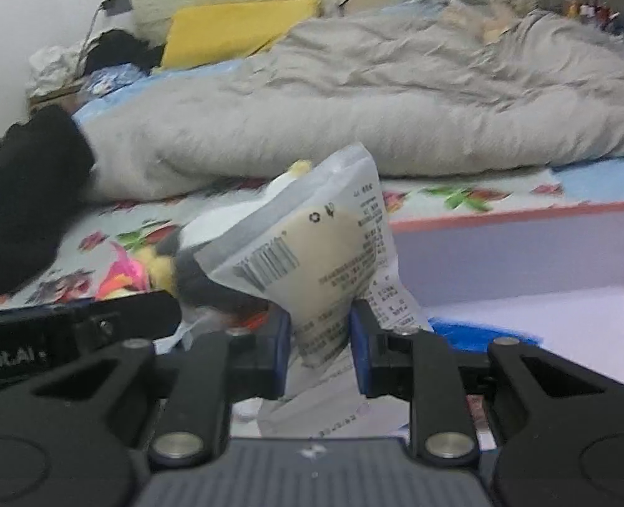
Operator: For this image, is the camera closer to pixel (421, 37) or not, when compared with pixel (240, 115)?
Robot: no
Operator: For this image, is the camera closer to pixel (575, 33) or not, when compared with pixel (268, 274)?
Robot: no
Operator: For this image, is the camera closer to pixel (517, 47) or not, when compared with pixel (222, 36)?
Robot: yes
Operator: How far off is pixel (324, 61) from whoever took this picture?
Robot: 102 cm from the camera.
Operator: Checking: how far is pixel (268, 274) from pixel (421, 37)?
Robot: My estimate is 99 cm.
